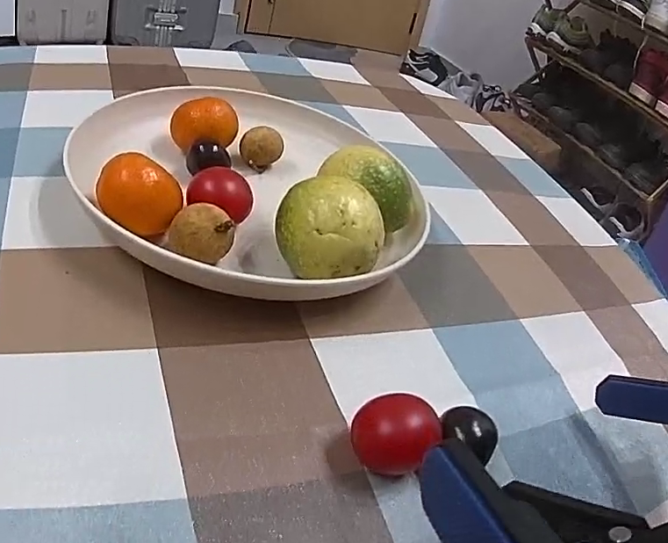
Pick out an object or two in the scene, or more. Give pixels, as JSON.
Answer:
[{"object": "dark purple grape-like fruit", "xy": [206, 158]}, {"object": "shallow cream oval ceramic plate", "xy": [243, 267]}]

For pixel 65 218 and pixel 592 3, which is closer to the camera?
pixel 65 218

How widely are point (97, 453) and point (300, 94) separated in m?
0.46

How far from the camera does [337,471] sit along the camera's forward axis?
0.22 m

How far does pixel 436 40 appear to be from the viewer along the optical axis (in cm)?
285.2

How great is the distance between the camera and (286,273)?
0.31 metres

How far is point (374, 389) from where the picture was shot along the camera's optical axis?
0.27 metres

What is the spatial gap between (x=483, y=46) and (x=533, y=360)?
258.9 centimetres

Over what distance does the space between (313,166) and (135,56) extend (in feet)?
0.93

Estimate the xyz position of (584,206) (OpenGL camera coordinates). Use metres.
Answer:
(0.932, 0.234, -1.823)

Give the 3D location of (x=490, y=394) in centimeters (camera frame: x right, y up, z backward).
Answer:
(9.0, -6.7, -28.9)

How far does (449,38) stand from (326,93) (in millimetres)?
2511

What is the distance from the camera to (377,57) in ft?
9.13

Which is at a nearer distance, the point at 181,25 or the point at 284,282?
the point at 284,282

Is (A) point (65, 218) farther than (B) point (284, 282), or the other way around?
(A) point (65, 218)

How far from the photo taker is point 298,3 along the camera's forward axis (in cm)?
248.9

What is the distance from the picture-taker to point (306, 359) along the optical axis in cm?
27.0

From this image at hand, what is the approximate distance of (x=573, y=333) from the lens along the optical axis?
1.192 ft
